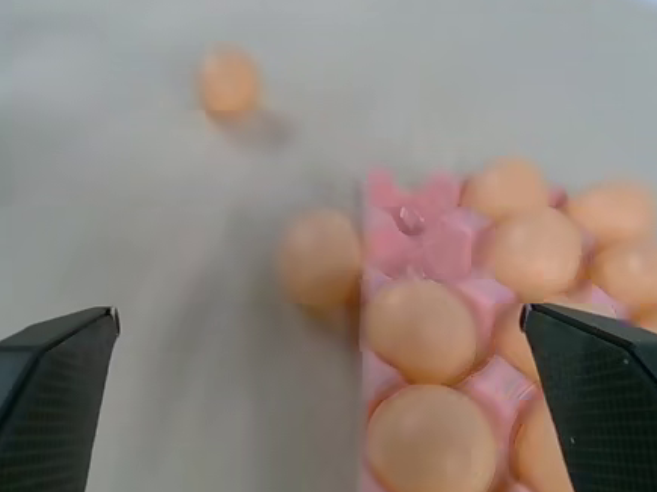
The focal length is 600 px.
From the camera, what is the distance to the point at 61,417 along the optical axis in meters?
0.074

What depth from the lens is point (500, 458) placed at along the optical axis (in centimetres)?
16.8

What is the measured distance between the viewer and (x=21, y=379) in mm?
67

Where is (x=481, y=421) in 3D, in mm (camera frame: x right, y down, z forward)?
(42, 49, 165)

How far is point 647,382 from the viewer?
7.1 centimetres

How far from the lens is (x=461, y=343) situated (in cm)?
19.1

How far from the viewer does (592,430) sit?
82 mm

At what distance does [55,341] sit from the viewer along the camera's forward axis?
0.076m

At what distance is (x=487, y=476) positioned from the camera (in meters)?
0.157

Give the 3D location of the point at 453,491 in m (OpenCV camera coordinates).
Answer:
(0.032, 0.064, 0.153)

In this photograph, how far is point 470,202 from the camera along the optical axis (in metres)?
0.271

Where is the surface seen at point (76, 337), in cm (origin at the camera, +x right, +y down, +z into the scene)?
(-3.6, 1.3, 8.3)
